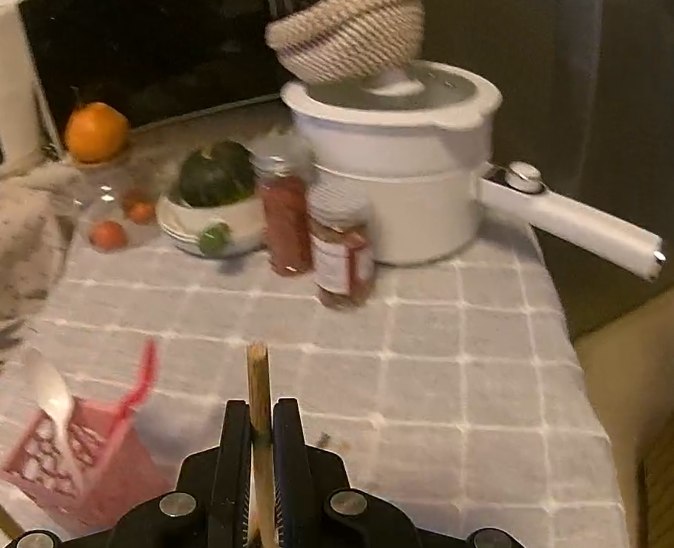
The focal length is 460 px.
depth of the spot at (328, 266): 437 mm
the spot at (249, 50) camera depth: 589 mm
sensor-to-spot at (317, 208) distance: 404 mm
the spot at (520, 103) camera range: 587 mm
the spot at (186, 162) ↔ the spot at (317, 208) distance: 223 mm
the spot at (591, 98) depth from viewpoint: 465 mm
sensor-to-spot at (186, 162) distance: 533 mm
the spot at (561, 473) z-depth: 310 mm
